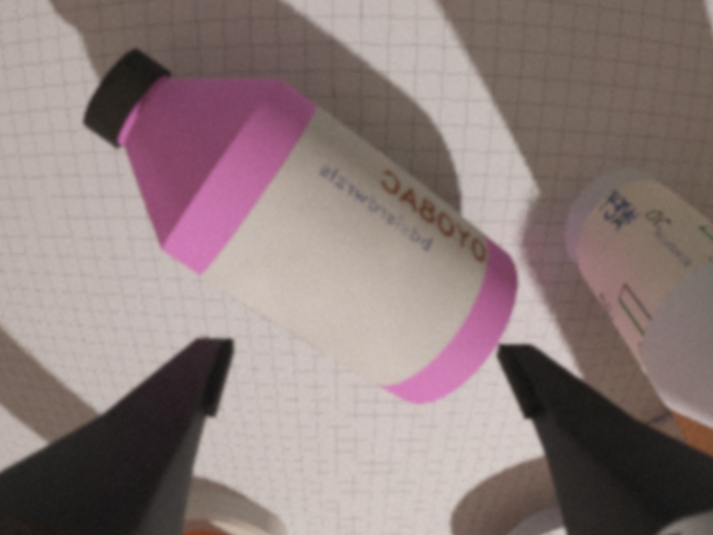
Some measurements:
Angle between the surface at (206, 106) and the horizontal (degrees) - 59°
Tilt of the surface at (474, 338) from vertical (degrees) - 66°
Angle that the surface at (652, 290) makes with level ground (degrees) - 90°
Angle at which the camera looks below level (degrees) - 60°
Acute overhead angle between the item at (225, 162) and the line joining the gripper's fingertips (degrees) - 35°
